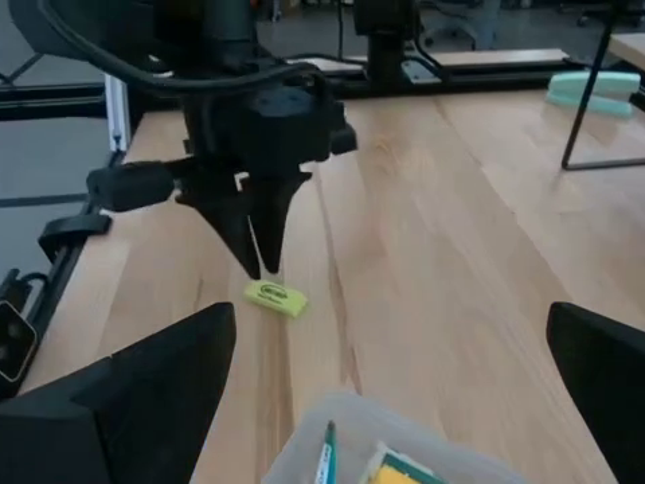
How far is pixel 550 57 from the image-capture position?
73.7cm

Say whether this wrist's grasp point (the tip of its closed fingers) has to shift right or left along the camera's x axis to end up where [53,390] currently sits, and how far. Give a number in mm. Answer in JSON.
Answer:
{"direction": "left", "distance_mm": 57}

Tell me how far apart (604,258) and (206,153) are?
350 mm

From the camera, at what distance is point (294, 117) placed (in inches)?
9.19

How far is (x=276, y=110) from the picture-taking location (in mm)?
236

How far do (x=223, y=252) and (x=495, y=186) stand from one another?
296 millimetres

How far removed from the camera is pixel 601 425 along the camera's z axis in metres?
0.084

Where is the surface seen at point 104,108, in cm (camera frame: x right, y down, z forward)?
(-30.6, -18.8, 62.7)

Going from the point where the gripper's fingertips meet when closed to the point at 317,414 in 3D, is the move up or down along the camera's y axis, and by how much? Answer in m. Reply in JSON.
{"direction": "down", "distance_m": 0.081}

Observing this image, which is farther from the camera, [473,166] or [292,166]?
[473,166]

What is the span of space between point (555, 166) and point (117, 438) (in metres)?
0.540

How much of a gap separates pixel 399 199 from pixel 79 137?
0.495m

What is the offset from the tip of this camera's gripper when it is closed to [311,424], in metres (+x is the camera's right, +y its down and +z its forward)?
(-0.024, 0.086, 0.141)

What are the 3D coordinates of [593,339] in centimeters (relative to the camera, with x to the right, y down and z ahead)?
(5.6, 2.0, 8.5)

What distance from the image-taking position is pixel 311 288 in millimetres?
364

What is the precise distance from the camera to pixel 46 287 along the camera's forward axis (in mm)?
375

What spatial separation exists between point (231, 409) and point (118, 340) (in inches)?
4.30

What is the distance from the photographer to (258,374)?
1.001 feet

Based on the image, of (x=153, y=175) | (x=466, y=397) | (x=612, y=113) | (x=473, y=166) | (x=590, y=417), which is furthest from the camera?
(x=612, y=113)

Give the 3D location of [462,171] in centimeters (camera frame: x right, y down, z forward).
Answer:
(16.3, -8.2, 49.3)

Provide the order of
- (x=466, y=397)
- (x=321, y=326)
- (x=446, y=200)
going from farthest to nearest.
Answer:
(x=446, y=200), (x=321, y=326), (x=466, y=397)

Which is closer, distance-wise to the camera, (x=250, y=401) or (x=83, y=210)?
(x=250, y=401)

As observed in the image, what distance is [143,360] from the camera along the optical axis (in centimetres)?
7.4

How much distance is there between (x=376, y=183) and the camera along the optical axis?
1.572 ft

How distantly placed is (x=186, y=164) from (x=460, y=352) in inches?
8.94

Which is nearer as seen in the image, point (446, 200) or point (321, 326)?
point (321, 326)

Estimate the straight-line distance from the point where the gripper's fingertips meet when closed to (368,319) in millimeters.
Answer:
233
